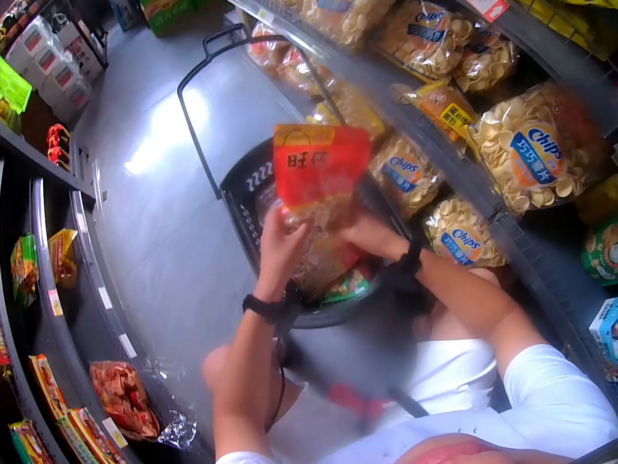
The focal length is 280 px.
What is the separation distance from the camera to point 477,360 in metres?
0.419

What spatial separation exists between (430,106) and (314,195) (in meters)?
0.316

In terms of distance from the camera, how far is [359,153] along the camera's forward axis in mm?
451

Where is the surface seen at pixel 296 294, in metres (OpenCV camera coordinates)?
(-0.038, 0.173, 0.772)

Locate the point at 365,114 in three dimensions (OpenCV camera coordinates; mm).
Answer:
(154, -339, 745)

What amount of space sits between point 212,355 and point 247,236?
11.66 inches

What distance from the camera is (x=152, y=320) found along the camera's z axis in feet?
3.243

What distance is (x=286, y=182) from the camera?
0.438 m

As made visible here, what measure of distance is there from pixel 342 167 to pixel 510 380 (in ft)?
1.359

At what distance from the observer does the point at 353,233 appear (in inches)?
17.66

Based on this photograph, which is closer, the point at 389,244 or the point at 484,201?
the point at 389,244

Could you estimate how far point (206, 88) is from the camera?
127.2 cm

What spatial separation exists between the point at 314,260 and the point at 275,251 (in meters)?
0.331

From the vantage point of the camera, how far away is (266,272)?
1.425ft

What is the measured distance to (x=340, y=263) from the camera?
0.785 metres

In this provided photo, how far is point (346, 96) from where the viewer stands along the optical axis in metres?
0.790

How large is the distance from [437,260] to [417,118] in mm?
314

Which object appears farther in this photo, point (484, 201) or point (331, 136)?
point (484, 201)

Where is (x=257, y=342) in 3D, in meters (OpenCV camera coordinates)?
(-0.082, 0.166, 0.399)

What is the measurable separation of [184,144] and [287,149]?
3.016 feet
